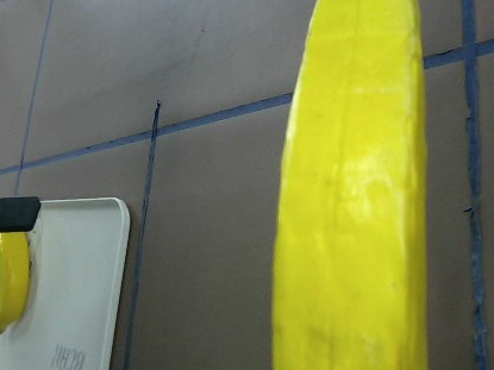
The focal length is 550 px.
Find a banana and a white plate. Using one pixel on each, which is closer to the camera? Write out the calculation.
Banana: pixel (351, 237), depth ≈ 12.0 cm
White plate: pixel (47, 364), depth ≈ 70.4 cm
Compare the depths: 12.0 < 70.4
Answer: banana
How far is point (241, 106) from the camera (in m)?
0.553
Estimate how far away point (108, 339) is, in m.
0.616
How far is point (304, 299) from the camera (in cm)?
12.0
